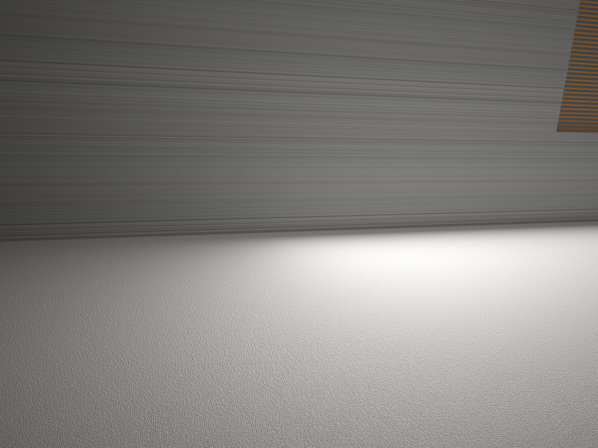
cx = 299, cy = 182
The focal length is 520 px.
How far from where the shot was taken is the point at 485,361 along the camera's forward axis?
6.42 ft

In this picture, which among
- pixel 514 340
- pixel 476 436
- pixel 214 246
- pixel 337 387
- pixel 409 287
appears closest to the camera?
pixel 476 436

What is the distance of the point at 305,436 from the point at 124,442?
517 millimetres

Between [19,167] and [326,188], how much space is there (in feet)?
5.65

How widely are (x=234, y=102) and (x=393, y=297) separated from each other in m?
1.38

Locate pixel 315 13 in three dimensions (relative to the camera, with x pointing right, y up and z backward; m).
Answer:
(0.09, 0.96, -2.93)

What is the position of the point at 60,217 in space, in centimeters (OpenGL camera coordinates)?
(-132, -19, -285)

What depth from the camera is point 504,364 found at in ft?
6.37

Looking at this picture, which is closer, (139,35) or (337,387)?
(337,387)

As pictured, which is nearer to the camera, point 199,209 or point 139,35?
point 139,35

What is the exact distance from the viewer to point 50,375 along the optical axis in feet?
5.64

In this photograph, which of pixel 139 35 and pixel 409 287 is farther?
pixel 139 35

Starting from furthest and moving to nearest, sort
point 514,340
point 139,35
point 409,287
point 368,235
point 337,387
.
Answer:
point 368,235
point 139,35
point 409,287
point 514,340
point 337,387

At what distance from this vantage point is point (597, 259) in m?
3.09

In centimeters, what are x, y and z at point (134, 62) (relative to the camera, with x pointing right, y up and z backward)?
(-88, 64, -274)

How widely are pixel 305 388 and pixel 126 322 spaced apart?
80 centimetres

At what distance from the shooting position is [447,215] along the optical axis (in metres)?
3.50

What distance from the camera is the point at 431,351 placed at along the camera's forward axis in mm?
2000

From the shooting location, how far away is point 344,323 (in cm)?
217

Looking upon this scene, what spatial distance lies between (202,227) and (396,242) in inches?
46.4

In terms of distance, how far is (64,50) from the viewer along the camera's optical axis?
264 cm

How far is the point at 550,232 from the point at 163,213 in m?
2.57

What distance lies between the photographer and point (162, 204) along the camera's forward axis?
9.77 ft
